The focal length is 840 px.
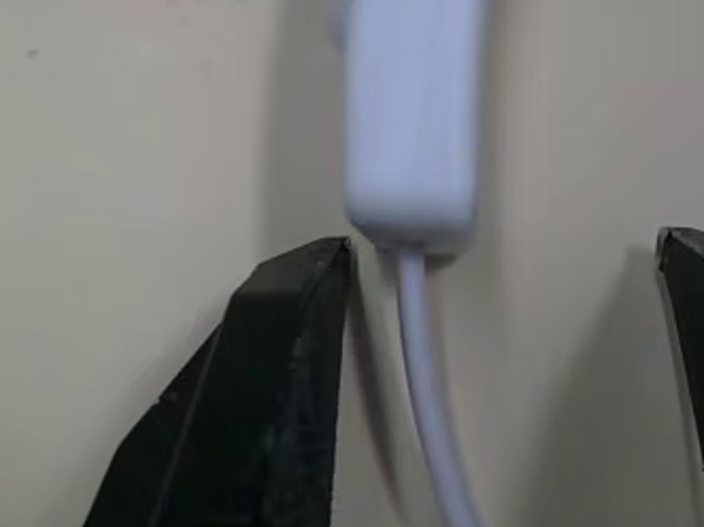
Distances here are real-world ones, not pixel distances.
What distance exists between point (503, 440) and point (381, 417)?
0.01 m

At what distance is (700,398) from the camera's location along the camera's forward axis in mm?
88

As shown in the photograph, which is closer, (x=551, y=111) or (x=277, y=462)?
(x=277, y=462)

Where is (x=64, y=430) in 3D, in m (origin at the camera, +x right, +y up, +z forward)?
(-0.033, -0.019, 0.101)

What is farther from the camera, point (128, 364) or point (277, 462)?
point (128, 364)

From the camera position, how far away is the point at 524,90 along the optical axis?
10.8 cm

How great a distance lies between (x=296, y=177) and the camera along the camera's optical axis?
108mm

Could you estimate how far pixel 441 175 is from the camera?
8.4 cm

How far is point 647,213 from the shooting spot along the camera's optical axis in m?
0.10

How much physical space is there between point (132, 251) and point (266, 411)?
0.04 metres

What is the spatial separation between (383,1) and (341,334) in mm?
37

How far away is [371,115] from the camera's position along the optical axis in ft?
0.28

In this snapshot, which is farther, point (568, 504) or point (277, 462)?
point (568, 504)

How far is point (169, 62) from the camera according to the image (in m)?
0.11

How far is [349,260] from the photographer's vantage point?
0.10m

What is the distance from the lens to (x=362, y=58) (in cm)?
8.6

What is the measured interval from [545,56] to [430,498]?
5.8 centimetres

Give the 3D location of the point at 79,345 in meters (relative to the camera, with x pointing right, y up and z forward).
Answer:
(-0.032, -0.010, 0.104)

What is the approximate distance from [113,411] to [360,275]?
0.03 meters

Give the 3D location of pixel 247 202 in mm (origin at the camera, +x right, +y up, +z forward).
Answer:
(-13, 8, 108)

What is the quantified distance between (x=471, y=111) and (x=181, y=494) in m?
0.05
